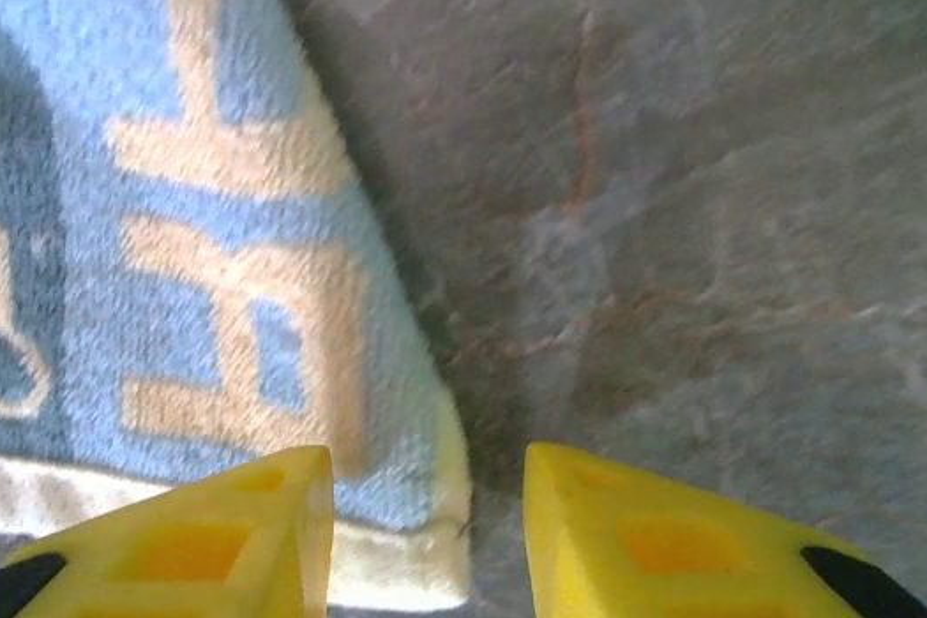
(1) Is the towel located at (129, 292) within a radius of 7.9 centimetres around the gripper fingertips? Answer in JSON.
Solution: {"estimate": true}
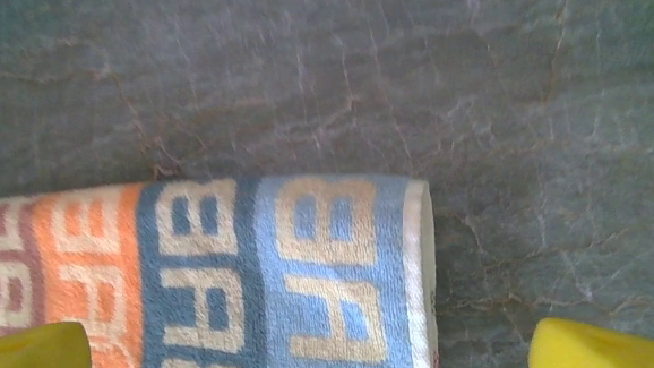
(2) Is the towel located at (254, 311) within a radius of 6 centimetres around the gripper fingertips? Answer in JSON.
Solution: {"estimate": false}
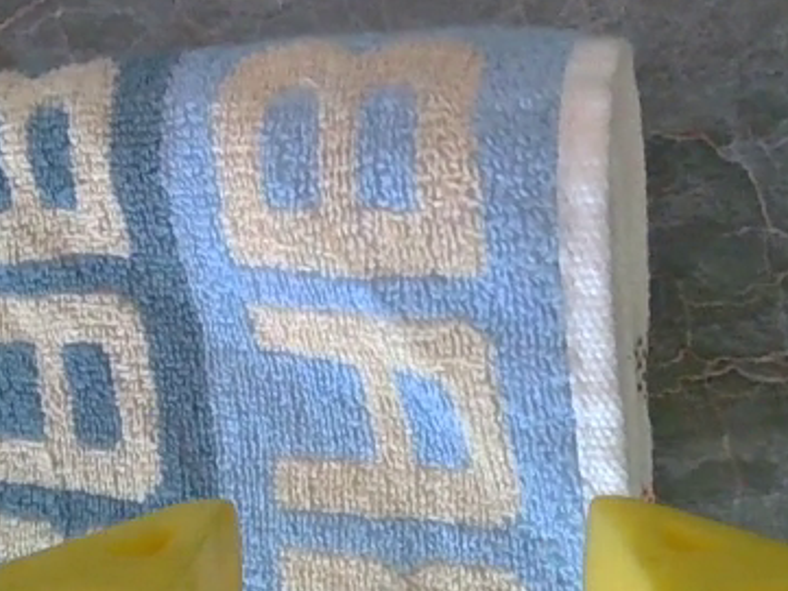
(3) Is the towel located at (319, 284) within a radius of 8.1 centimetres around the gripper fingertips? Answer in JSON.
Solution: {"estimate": true}
